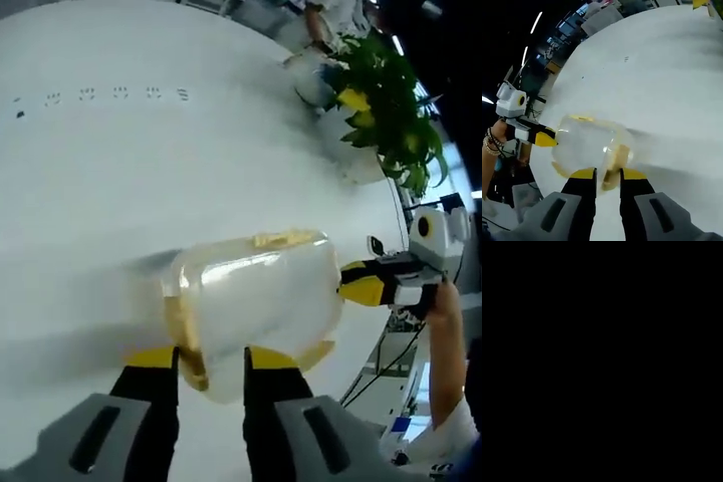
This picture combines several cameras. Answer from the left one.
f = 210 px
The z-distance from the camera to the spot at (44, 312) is 11 centimetres.
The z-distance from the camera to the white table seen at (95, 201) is 15 centimetres.
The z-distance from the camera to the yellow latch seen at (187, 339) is 10 centimetres.
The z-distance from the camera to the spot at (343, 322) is 35 centimetres.
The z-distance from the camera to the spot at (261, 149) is 29 centimetres.
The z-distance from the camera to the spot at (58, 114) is 13 centimetres.
